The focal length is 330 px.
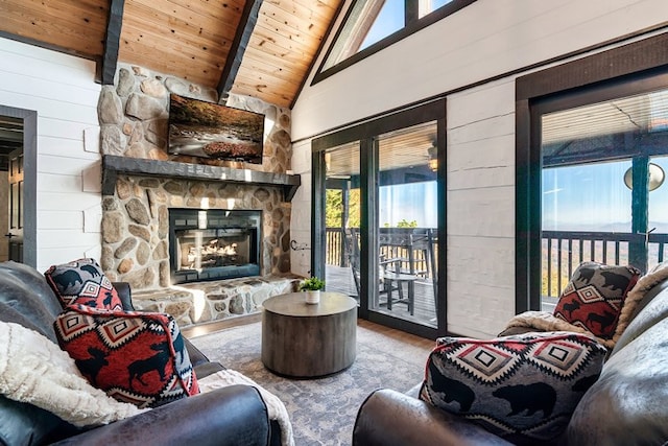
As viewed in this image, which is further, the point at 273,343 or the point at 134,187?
the point at 134,187

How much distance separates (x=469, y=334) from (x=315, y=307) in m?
1.36

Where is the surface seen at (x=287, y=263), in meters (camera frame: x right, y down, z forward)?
(-0.69, 0.61, 5.01)

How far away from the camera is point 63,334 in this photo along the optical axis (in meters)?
1.00

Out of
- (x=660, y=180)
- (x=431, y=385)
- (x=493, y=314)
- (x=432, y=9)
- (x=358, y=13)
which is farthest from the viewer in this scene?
(x=358, y=13)

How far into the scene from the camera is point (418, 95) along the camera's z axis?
325 cm

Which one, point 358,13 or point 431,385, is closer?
point 431,385

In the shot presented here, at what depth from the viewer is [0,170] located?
19.9 ft

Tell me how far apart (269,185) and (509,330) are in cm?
365

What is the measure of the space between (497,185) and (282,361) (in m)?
2.13

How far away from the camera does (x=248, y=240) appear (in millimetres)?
4715

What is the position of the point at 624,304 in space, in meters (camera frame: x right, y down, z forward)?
(1.36, 0.38, 1.56)

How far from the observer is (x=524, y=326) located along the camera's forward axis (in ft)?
5.82

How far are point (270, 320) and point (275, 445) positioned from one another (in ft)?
4.37

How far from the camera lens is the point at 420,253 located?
3.37m

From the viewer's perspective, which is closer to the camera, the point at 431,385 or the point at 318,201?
the point at 431,385

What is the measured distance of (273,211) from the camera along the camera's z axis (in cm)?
487

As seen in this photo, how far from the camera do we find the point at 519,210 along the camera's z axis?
100 inches

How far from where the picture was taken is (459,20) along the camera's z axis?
293 cm

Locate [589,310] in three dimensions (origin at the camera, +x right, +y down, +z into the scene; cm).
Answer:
(130, 45, 170)

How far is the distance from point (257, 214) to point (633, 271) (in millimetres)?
3992

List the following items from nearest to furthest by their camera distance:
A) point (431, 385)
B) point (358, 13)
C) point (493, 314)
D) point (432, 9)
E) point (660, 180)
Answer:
point (431, 385), point (660, 180), point (493, 314), point (432, 9), point (358, 13)

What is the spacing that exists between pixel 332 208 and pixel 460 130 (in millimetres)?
1943
